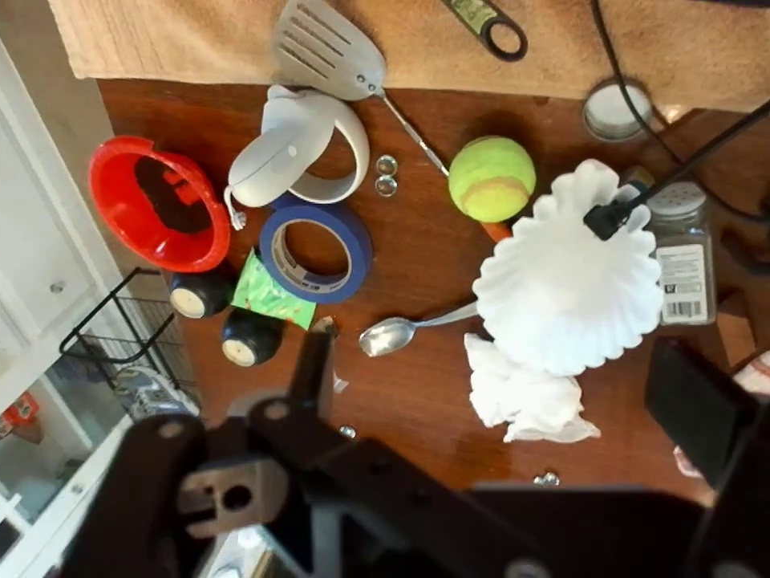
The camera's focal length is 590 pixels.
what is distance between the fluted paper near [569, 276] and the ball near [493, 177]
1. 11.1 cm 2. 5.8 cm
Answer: 1
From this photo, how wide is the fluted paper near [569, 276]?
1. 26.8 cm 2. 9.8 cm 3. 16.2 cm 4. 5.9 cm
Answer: 3
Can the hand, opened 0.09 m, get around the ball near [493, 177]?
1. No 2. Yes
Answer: 2
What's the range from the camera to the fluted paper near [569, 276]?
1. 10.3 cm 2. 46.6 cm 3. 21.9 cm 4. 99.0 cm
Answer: 2
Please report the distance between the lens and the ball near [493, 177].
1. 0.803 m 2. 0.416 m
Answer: 2
